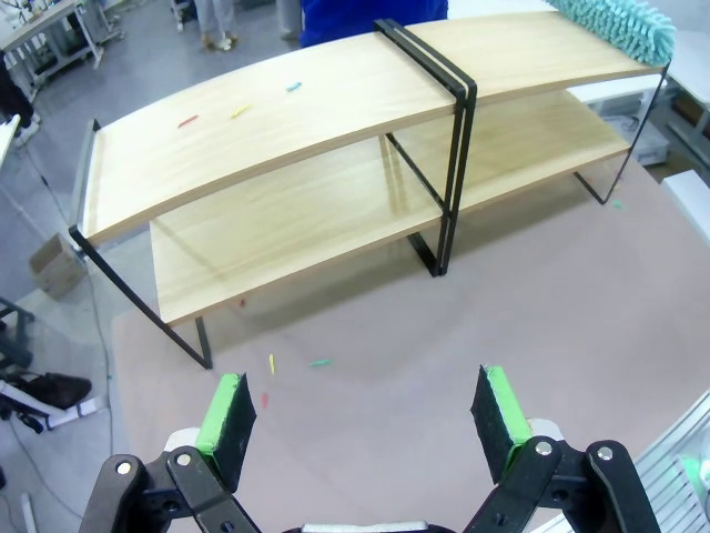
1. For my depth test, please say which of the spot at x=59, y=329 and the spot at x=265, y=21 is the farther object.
spot at x=265, y=21
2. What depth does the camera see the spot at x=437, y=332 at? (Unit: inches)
24.3
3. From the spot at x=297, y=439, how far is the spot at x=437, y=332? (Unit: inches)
10.5
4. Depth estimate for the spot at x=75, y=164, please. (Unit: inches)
91.4
